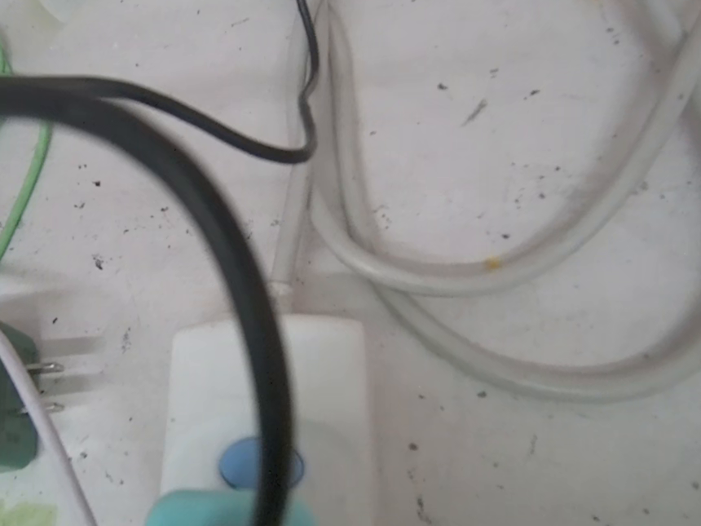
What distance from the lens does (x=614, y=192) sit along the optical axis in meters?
0.178

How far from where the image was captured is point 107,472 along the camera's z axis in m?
0.151

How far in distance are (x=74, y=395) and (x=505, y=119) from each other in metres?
0.161

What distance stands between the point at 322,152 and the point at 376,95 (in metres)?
0.027

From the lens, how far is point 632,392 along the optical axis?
0.521 feet

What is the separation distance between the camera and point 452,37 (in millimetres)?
207

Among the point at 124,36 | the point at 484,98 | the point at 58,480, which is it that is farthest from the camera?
the point at 124,36

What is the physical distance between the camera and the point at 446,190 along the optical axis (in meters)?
0.184

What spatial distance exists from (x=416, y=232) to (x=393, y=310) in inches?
0.99

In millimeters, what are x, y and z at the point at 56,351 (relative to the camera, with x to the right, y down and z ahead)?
(-99, 28, 166)

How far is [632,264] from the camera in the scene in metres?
0.173

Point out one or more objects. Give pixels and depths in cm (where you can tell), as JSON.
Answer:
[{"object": "black cable", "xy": [254, 337]}, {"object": "white power strip", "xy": [331, 395], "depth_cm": 12.7}]

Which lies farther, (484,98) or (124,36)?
(124,36)

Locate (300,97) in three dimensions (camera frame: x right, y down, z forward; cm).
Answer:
(-2.0, -5.4, 20.0)

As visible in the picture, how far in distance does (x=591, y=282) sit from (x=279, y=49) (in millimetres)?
128

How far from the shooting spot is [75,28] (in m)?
0.221

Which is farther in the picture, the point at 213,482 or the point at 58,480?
the point at 58,480

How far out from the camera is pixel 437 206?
182 mm
